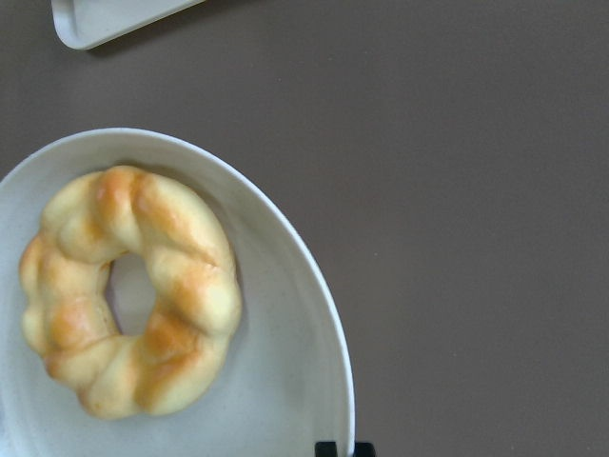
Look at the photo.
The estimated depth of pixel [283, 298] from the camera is 19.5cm.
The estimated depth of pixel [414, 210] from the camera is 29.6cm.
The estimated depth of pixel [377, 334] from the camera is 30.9cm.
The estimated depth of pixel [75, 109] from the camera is 40.6cm.
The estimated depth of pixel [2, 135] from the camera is 44.5cm.
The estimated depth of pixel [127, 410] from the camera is 20.9cm.
